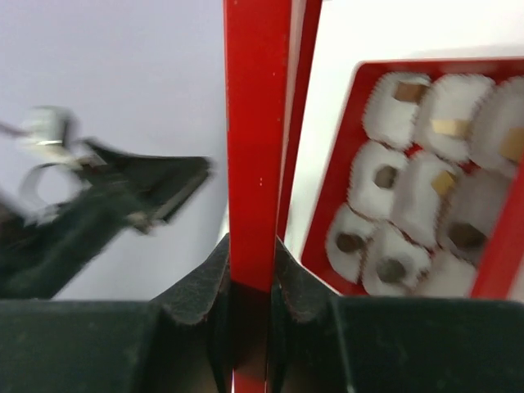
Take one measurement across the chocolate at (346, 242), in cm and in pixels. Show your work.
True span ≈ 3.7 cm
Opposite edges: (335, 242), (364, 244)
Span in pixels = √((364 - 335)² + (244 - 242)²) = 29 px
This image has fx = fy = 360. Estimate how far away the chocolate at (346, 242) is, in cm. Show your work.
Distance from the camera = focal length × true span / span in pixels = 360 × 3.7 / 29 = 45.9 cm
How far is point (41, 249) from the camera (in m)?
0.314
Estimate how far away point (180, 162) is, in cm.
36.0
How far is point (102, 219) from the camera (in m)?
0.335
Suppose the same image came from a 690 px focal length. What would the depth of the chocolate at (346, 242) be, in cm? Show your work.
Distance from the camera = focal length × true span / span in pixels = 690 × 3.7 / 29 = 88.0 cm
